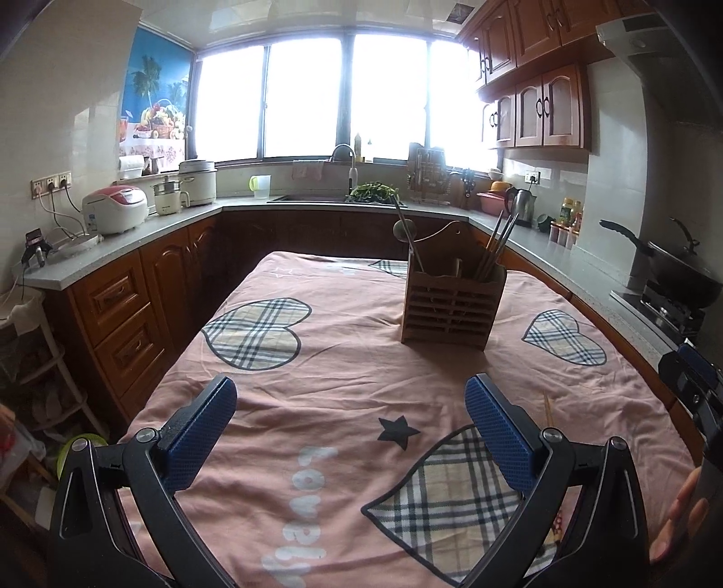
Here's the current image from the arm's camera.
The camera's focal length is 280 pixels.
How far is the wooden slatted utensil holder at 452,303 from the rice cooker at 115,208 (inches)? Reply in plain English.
The actual distance between the wooden slatted utensil holder at 452,303 and the rice cooker at 115,208 is close to 50.1 inches.

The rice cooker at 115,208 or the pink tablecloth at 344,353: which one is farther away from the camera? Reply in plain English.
Of the rice cooker at 115,208 and the pink tablecloth at 344,353, the one sitting further away is the rice cooker.

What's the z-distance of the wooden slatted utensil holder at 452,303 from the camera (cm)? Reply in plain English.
In this image, the depth of the wooden slatted utensil holder at 452,303 is roughly 39.0 centimetres.

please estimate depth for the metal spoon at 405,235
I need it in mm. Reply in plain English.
The camera sees the metal spoon at 405,235 at a depth of 401 millimetres.

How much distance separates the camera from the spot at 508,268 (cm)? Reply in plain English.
The spot at 508,268 is at a depth of 100.3 centimetres.

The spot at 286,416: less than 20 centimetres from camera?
no

